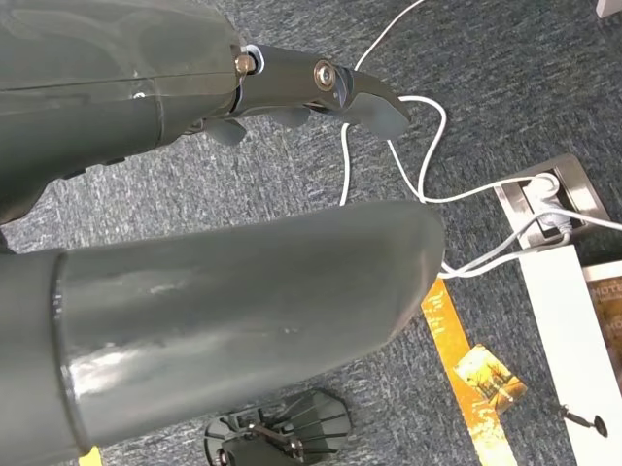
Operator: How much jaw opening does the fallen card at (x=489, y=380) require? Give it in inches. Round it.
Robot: That'd be about 2 inches.
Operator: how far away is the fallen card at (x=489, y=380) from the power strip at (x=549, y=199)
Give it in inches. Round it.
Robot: About 10 inches, straight-line.
